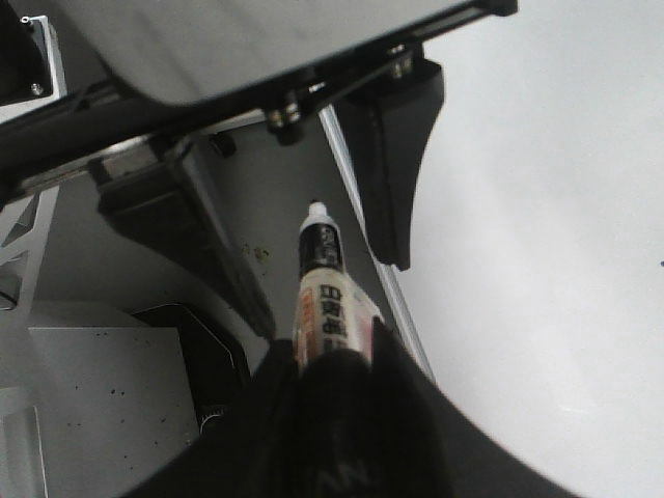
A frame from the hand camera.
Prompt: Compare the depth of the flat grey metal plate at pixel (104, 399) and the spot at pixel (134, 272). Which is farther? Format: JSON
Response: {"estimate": "spot at pixel (134, 272)"}

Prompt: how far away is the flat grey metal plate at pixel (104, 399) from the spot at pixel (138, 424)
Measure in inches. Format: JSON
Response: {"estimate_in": 3.0}

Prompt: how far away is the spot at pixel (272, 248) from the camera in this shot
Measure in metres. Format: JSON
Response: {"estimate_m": 1.251}

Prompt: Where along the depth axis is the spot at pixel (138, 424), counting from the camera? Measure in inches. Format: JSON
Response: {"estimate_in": 27.7}

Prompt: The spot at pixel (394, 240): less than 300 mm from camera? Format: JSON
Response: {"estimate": true}

